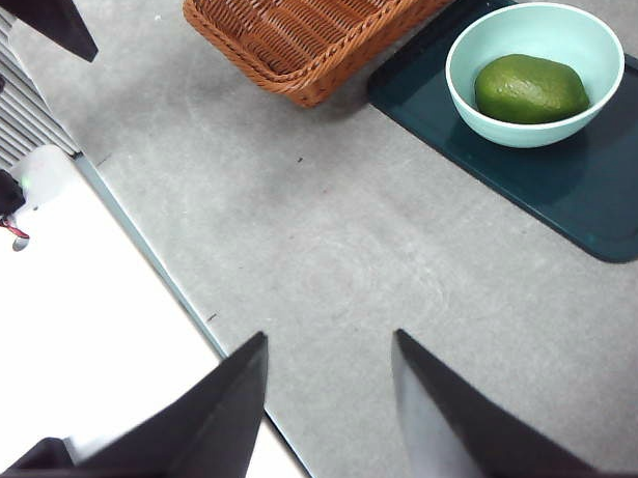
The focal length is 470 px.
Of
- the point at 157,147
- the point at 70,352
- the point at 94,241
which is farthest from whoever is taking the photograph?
the point at 157,147

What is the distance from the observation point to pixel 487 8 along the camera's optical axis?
0.441 meters

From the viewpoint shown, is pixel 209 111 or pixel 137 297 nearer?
pixel 137 297

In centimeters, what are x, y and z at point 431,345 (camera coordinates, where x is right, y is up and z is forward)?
(7.9, -7.5, 32.7)

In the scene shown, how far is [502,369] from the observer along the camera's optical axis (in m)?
0.310

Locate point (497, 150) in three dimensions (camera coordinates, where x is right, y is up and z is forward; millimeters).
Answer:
(144, 71, 376)

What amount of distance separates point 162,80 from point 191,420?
0.508 m

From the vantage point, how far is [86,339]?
39.9 centimetres

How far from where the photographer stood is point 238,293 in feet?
1.257

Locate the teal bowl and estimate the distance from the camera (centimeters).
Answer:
[548,30], 36.3 centimeters

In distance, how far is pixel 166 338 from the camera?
1.248 ft

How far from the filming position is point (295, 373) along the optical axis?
34.4cm

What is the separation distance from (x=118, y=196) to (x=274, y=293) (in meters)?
0.201

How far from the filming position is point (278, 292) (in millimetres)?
374

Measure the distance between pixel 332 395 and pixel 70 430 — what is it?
20.8 cm

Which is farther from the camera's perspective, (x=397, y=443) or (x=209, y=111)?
(x=209, y=111)

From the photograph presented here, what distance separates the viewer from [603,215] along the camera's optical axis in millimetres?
331

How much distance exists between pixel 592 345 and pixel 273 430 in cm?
22.1
